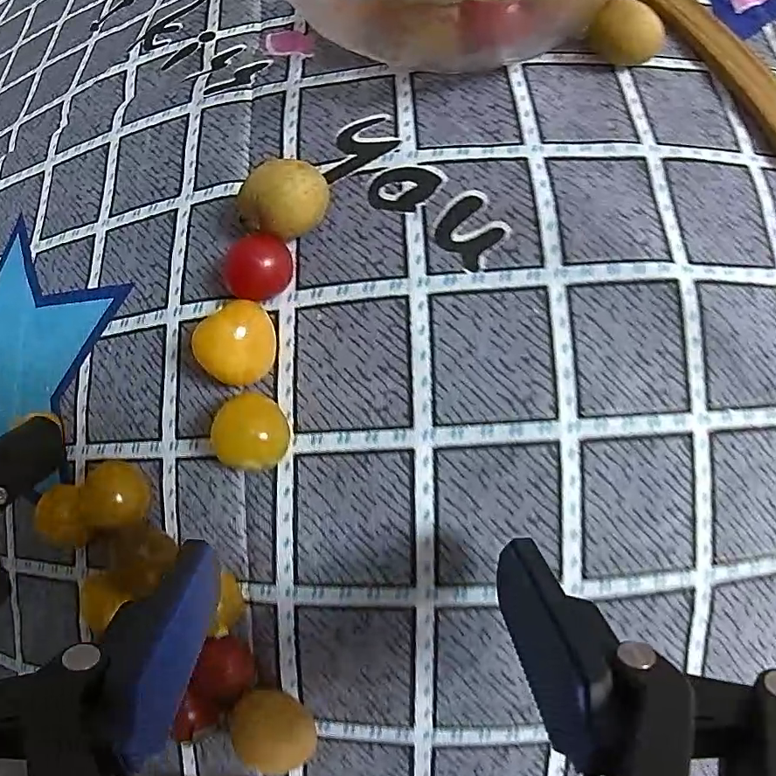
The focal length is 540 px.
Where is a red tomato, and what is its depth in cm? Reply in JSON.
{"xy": [260, 260], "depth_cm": 14.4}
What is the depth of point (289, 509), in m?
0.149
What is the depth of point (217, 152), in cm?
17.0
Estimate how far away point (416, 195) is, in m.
0.151
